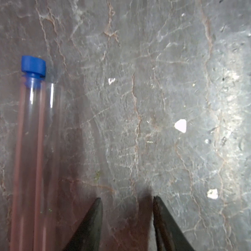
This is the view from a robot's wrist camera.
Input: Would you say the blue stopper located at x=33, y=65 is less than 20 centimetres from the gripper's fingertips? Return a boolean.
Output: True
